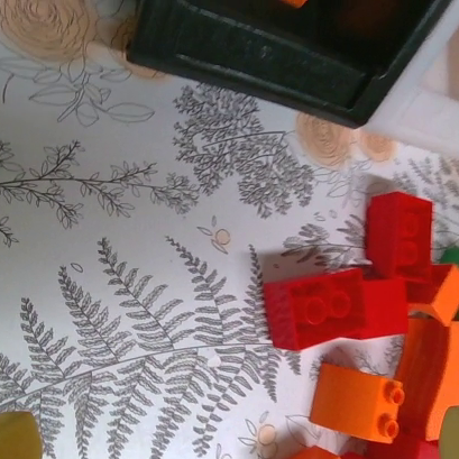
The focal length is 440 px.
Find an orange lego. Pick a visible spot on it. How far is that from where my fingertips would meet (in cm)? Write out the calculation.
Where the fingertips would meet: at (240, 428), depth ≈ 9.4 cm
Orange lego: at (357, 404), depth ≈ 21.7 cm
Forward = object depth - fingertip depth = 21.7 - 9.4 = 12.3 cm
Right of the fingertips ≈ 6.1 cm
Down from the fingertips ≈ 3.3 cm
Straight-line distance = √(forward² + right² + down²) = √(12.3² + 6.1² + 3.3²) = 14.1 cm
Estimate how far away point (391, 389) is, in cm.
21.7
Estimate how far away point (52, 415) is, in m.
0.167
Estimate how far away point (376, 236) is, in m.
0.245
